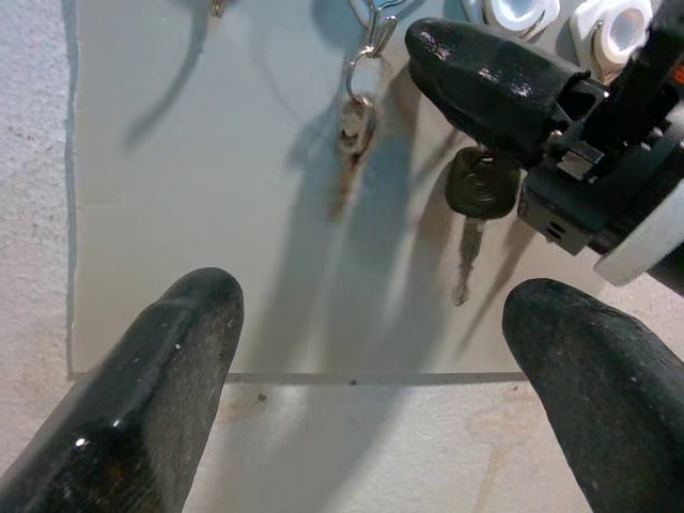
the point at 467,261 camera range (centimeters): 23.9
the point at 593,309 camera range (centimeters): 7.9
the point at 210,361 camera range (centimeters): 8.0
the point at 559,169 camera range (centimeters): 14.1
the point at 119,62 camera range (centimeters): 16.5
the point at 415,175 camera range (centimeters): 21.3
